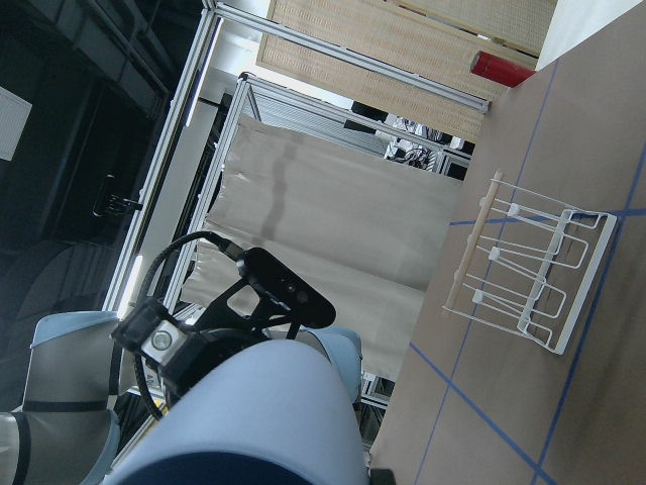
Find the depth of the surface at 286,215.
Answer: 2.06 m
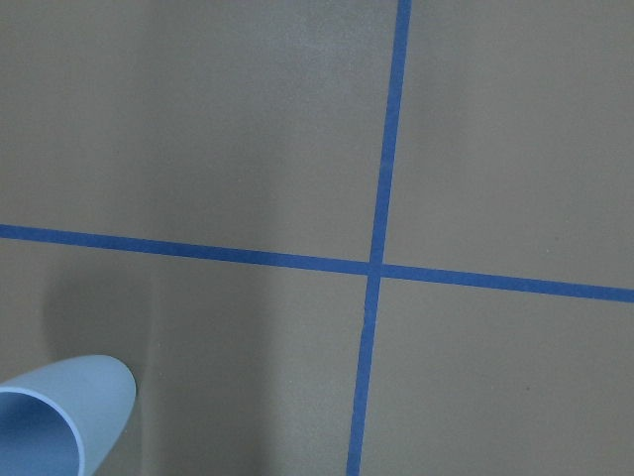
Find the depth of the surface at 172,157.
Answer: 0.34 m
